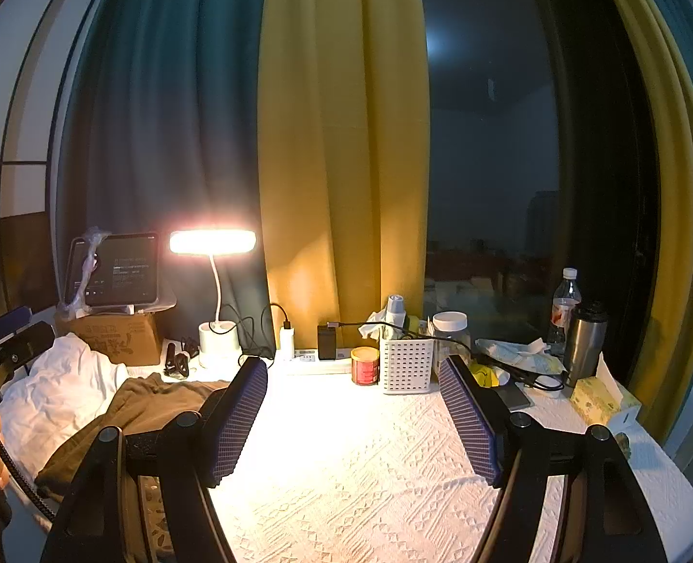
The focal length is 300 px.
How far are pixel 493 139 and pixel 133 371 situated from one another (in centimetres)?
110.2

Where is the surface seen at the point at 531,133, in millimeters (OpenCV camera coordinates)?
(601, -483, 753)

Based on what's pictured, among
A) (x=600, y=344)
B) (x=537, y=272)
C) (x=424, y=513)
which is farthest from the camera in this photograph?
(x=537, y=272)

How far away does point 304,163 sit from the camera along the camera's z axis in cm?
51.6

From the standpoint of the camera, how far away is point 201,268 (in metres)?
0.610

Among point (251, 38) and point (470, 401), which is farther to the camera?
point (251, 38)

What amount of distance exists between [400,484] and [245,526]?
201mm

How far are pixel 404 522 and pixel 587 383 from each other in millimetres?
395

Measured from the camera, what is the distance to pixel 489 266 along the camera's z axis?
0.811 m

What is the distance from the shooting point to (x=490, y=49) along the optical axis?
0.650 meters

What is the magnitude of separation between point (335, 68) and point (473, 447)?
0.614m

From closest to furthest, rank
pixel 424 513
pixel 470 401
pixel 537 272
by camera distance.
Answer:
pixel 470 401
pixel 424 513
pixel 537 272

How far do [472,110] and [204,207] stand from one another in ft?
2.427

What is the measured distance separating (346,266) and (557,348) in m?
0.502

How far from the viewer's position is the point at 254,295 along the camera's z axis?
0.644m

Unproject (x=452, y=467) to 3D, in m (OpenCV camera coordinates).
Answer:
(0.145, 0.256, 0.334)

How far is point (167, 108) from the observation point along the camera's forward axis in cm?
48.3

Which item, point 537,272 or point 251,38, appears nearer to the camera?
point 251,38

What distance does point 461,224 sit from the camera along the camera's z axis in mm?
763

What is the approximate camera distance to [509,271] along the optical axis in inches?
32.11

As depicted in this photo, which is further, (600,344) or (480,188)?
(480,188)

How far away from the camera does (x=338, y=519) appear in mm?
267

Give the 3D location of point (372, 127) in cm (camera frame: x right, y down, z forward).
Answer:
(5.0, -29.9, 52.6)
